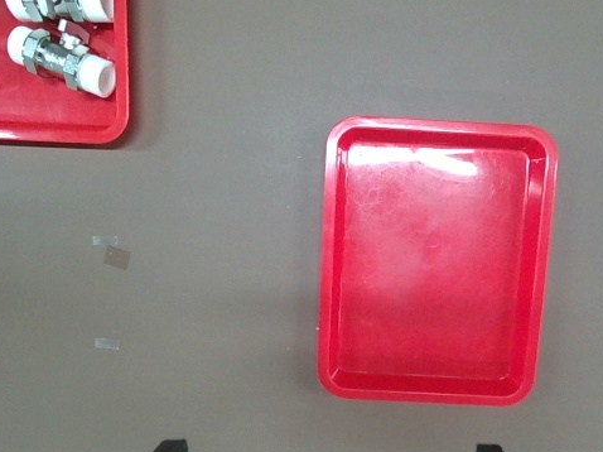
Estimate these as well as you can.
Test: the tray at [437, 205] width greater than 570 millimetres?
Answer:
No
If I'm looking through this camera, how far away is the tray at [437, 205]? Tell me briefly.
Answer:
About 586 millimetres.
